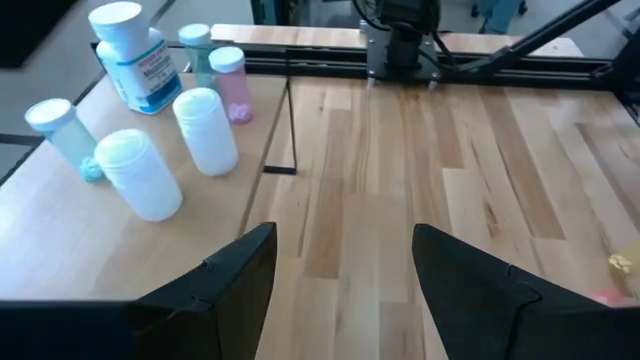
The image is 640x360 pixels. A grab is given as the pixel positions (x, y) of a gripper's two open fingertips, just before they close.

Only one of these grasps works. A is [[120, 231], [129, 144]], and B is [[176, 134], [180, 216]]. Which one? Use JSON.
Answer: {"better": "A", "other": "slips"}

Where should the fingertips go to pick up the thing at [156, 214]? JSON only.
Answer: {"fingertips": [[102, 201], [181, 159]]}

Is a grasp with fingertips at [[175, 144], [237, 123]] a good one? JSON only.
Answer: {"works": true}

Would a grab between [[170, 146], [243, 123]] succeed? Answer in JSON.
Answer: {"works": true}

